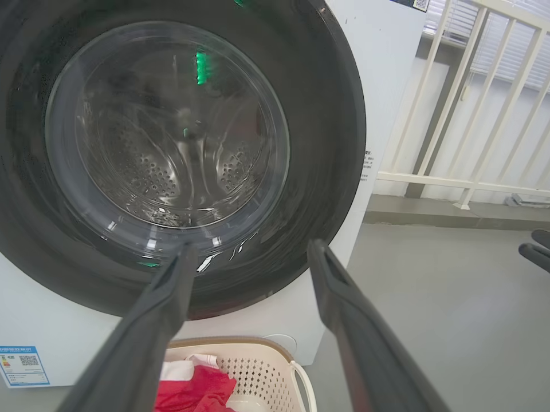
Depth of the surface at (470, 301) from the viewer? [mm] Leave out the unit.
=> 988
Assess if the surface at (58, 345) is at a larger distance from the camera than the surface at (477, 269).
=> No
I need to know which of the surface at (546, 367) and the surface at (526, 331) is farther from the camera.
=> surface at (526, 331)
